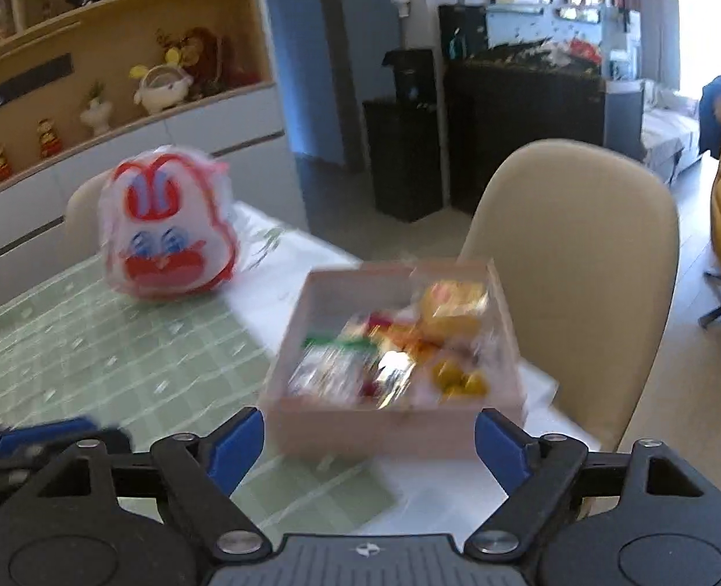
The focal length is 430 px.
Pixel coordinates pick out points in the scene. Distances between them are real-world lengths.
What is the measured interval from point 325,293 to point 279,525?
251mm

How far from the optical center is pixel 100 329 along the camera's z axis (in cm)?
54.3

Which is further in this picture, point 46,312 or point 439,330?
point 46,312

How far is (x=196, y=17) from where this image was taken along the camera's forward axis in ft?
4.45

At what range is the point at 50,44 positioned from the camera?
1095 millimetres

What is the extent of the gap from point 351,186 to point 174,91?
70.94 inches

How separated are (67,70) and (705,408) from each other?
101.95 inches

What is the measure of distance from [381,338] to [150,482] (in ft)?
1.00

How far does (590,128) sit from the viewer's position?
1.61 metres

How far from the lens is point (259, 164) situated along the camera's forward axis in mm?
1530

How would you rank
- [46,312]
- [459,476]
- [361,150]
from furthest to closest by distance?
1. [361,150]
2. [46,312]
3. [459,476]

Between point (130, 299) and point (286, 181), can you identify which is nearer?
point (130, 299)

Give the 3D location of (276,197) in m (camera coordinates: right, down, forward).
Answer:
(-0.322, -0.368, 1.620)

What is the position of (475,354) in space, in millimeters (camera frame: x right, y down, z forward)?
(102, 54, 371)

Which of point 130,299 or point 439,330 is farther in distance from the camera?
point 130,299

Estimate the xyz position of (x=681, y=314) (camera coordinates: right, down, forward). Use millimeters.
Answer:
(1402, 80, 1517)

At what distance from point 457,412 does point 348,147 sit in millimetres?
3035

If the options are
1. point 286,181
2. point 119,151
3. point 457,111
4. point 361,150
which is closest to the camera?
point 119,151

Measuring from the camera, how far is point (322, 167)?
3330 millimetres

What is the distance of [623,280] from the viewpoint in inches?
21.54

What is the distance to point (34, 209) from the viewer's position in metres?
1.12

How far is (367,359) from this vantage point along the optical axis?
0.36 meters

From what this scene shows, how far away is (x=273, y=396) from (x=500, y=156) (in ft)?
6.96
